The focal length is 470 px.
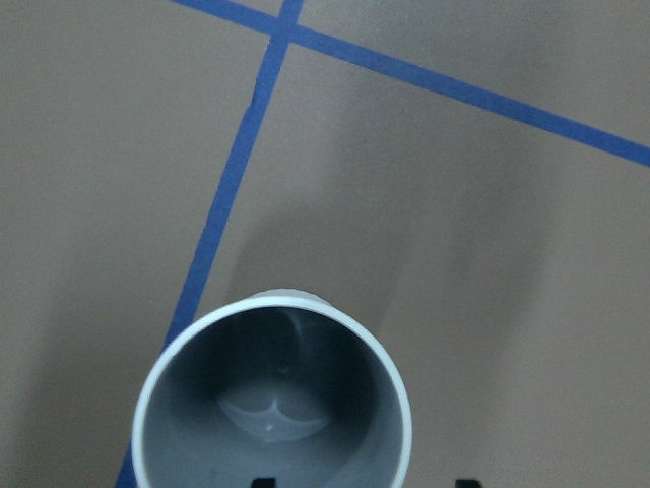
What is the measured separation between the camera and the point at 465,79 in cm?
24.5

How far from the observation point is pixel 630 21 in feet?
0.827

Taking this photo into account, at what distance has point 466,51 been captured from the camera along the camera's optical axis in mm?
246

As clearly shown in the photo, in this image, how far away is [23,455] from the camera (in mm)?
224

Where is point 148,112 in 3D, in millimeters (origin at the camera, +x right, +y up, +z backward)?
(-89, 65, -235)

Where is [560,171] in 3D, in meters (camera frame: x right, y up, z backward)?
(0.123, 0.037, -0.246)

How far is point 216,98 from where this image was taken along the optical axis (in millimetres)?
237

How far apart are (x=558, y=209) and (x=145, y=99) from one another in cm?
21.9

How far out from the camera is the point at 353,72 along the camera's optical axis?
0.242 m

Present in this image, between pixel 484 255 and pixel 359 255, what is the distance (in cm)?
6.5

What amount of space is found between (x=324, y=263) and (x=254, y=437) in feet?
0.286

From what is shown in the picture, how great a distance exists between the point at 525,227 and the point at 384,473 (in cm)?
15.0

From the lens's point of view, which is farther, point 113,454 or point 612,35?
point 612,35

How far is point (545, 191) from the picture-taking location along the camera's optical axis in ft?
0.805

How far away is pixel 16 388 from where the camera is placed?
8.86 inches

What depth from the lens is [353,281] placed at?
237 mm

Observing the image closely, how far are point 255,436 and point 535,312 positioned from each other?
0.500ft

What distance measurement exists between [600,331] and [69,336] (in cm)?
26.8

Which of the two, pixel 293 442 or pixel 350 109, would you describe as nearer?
pixel 293 442

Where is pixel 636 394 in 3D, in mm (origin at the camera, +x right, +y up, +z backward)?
(161, -79, -243)
